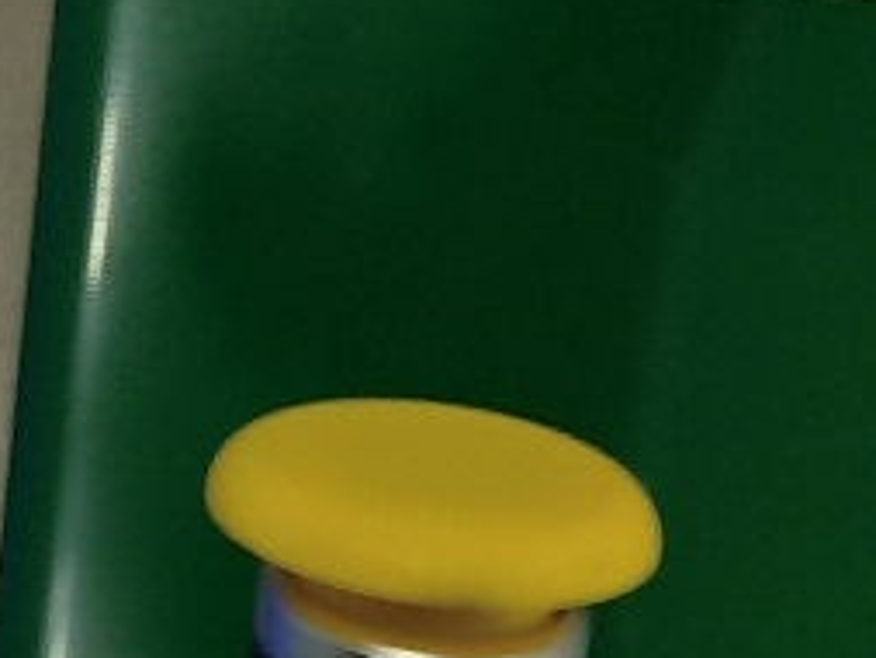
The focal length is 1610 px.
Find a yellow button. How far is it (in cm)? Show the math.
Location: (379, 496)
Endpoints: (214, 467), (660, 548)
Apparent size = √((660 − 214)² + (548 − 467)²) = 453 px
Real size ≈ 4.2 cm
Depth = focal length × real size ÷ apparent size = 1610 × 4.2 ÷ 453 = 14.9 cm
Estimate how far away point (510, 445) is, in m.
0.158
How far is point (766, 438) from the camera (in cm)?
25.7
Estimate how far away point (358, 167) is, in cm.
24.9
